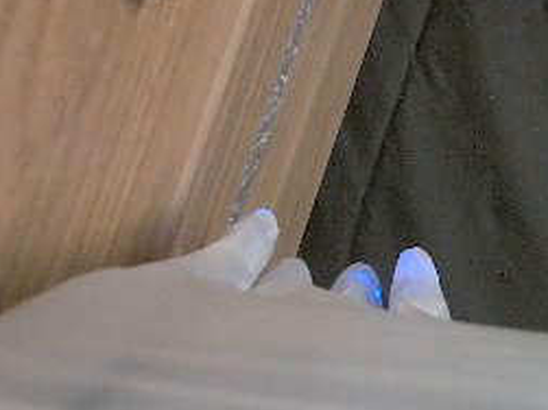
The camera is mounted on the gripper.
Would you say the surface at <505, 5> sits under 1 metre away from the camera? yes
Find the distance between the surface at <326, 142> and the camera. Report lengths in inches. That's 19.3 inches.
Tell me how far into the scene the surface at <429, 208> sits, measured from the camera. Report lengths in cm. Maybe 52.4 centimetres.
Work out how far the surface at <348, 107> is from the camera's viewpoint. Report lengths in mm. Maybe 547 millimetres.
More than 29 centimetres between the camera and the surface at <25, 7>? no
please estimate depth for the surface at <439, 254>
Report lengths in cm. Its depth is about 51.8 centimetres.
